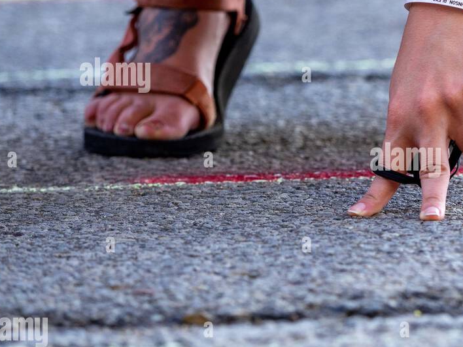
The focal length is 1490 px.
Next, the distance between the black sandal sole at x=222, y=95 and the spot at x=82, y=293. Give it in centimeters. Around 35.7 centimeters, point to point.
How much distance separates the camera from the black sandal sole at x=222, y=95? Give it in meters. 1.256 meters or so.
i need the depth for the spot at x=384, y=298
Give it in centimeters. Estimated at 92.0 centimeters.
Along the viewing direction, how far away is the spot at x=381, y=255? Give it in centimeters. About 96.9 centimeters from the camera.
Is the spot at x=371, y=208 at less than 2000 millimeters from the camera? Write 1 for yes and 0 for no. 1
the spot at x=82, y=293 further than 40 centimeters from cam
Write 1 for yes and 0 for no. 1
